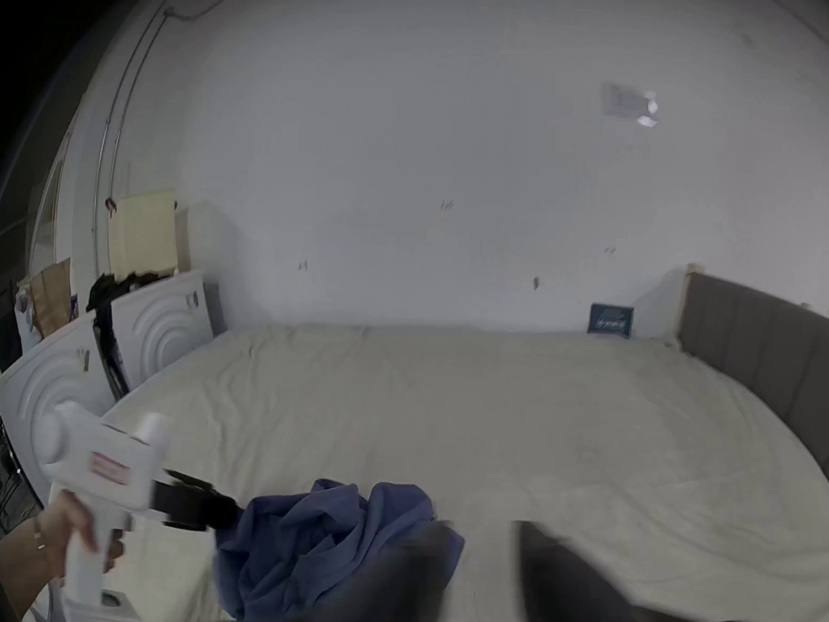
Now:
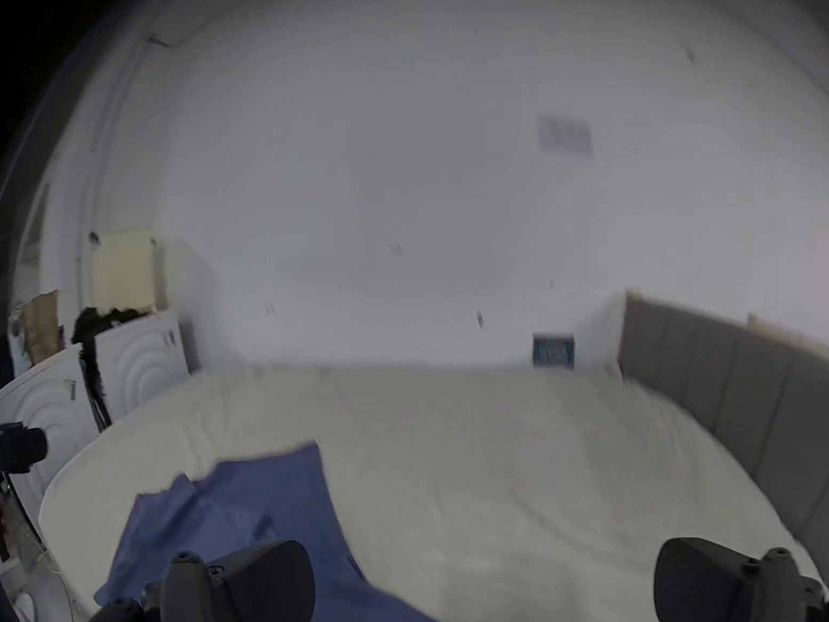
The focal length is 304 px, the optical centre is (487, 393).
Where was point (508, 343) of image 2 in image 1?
[564, 310]
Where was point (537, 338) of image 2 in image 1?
[596, 308]
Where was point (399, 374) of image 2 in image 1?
[449, 337]
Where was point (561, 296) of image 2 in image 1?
[622, 265]
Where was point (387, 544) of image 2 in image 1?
[470, 537]
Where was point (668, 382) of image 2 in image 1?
[737, 364]
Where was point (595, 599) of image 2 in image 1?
[702, 596]
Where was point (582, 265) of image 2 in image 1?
[645, 235]
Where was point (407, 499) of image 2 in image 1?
[486, 481]
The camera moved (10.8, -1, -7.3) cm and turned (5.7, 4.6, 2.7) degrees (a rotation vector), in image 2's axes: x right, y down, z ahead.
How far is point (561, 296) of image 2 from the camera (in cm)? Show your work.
In image 1: (622, 265)
Lens distortion: too large to triangulate
Depth ~ 117.1 cm
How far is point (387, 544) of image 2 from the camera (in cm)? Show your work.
In image 1: (470, 537)
Lens distortion: too large to triangulate
Depth ~ 39.6 cm
